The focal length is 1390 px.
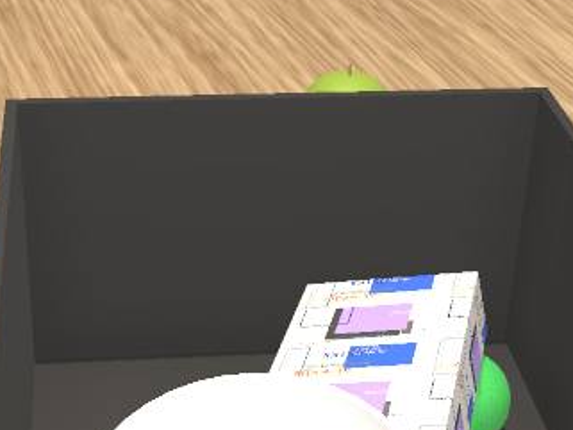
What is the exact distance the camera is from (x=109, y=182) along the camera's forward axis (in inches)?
30.35

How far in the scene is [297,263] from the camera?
812 millimetres

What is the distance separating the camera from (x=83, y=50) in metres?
1.25

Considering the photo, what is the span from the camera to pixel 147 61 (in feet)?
4.04

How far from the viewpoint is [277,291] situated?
0.82 meters

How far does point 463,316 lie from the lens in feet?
2.32

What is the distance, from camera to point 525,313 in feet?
2.67

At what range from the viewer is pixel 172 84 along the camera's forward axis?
1189 mm

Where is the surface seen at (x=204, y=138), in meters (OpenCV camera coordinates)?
(-0.045, -0.042, 0.765)

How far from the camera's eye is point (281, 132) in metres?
0.77

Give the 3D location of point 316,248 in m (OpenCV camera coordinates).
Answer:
(0.018, 0.020, 0.809)
